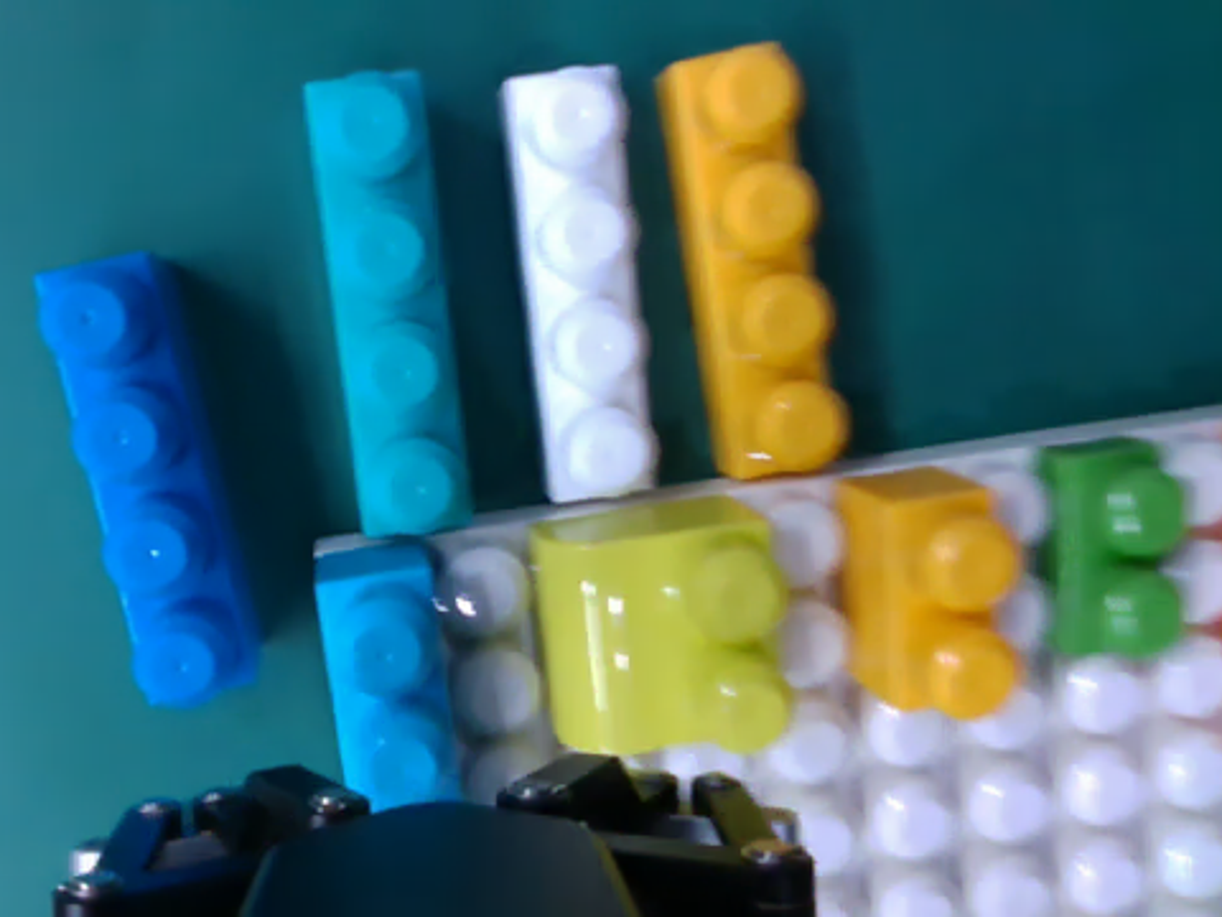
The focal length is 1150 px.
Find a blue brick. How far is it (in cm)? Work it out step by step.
Location: (110, 301)
Opposite edges: (98, 262), (203, 698)
Size in pixels = √((203 − 98)² + (698 − 262)²) = 448 px
Real size ≈ 11.8 cm
Depth = focal length × real size ÷ size in pixels = 1150 × 11.8 ÷ 448 = 30.3 cm
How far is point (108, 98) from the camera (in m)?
0.342
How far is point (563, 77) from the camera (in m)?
0.320
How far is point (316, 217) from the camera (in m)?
0.351
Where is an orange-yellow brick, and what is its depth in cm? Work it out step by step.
Location: (731, 92)
Opposite edges: (724, 55), (783, 471)
Size in pixels = √((783 − 724)² + (471 − 55)²) = 420 px
Real size ≈ 11.9 cm
Depth = focal length × real size ÷ size in pixels = 1150 × 11.9 ÷ 420 = 32.6 cm
